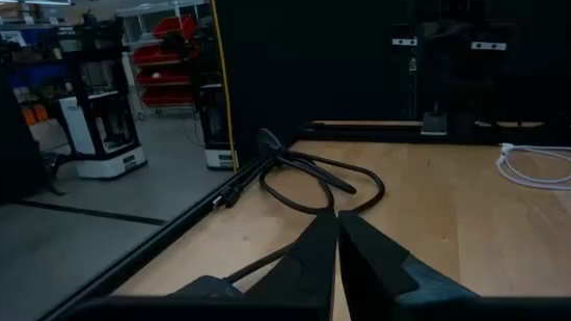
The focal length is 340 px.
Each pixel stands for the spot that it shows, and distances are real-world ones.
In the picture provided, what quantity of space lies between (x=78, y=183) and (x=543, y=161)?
10.326 feet

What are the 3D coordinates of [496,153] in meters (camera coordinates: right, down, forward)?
(0.388, -0.013, 0.594)

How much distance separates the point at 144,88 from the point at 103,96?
1.797 m

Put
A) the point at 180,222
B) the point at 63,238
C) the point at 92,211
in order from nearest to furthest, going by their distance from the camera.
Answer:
the point at 180,222
the point at 63,238
the point at 92,211

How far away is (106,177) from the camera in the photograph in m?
2.857

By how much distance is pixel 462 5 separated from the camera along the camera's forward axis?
51.3 cm

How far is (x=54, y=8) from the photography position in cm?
444.4

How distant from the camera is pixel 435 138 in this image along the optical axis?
0.673 meters

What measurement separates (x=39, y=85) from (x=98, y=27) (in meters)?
0.753

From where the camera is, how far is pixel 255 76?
1.437 m

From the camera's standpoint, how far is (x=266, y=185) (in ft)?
1.784

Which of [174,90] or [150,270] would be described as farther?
[174,90]

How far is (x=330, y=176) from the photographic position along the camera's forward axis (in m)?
0.546

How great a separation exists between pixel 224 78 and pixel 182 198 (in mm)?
1143

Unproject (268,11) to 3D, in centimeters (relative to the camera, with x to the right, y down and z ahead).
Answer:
(-6.4, -57.4, 131.1)

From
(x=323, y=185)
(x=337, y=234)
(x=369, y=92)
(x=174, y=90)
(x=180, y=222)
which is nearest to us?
(x=337, y=234)

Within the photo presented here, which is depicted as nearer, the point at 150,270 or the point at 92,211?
the point at 150,270

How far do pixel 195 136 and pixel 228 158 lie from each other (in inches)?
46.22

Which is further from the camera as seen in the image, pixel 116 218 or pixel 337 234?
pixel 116 218

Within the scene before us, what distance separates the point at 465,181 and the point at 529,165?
12.9 cm

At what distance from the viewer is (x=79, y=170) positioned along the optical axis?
2.936 meters

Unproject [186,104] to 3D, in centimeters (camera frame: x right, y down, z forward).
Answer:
(-118.0, -67.0, 410.1)

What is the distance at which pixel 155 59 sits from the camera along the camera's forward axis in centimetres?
417.3
